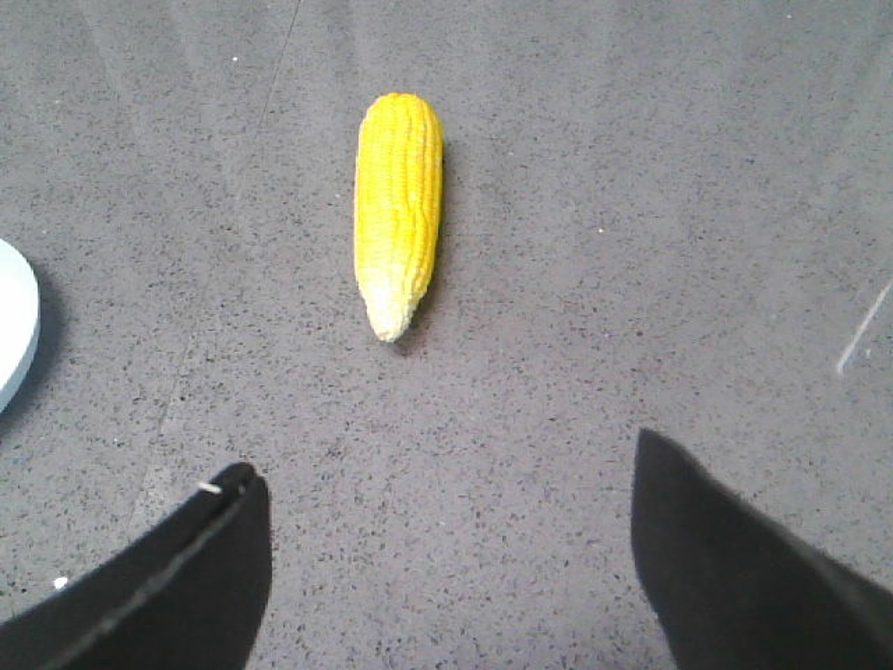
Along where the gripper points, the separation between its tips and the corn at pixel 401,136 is 31.3 centimeters.
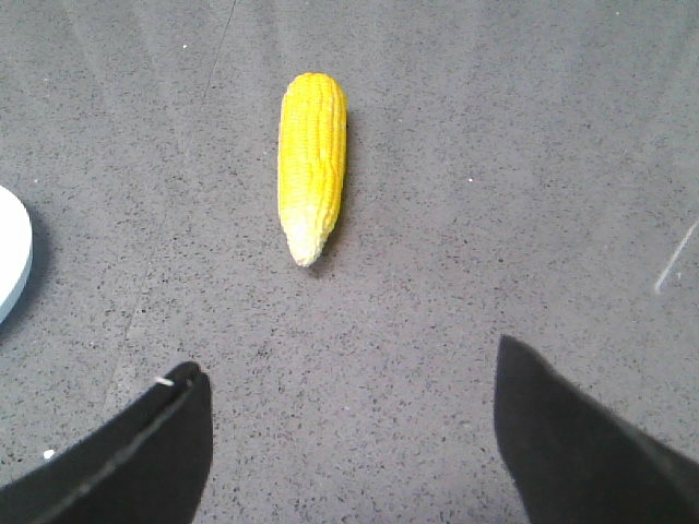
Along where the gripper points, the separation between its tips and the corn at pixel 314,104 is 31.6 centimeters.
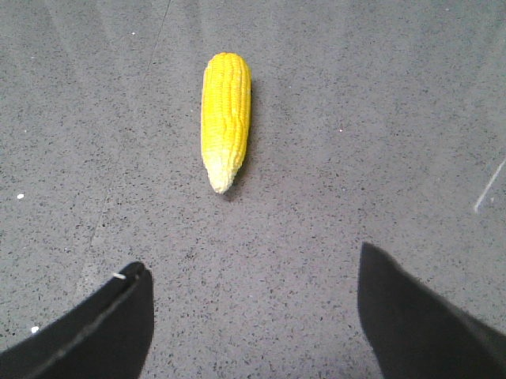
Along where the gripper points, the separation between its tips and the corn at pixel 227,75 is 31.5 centimeters.
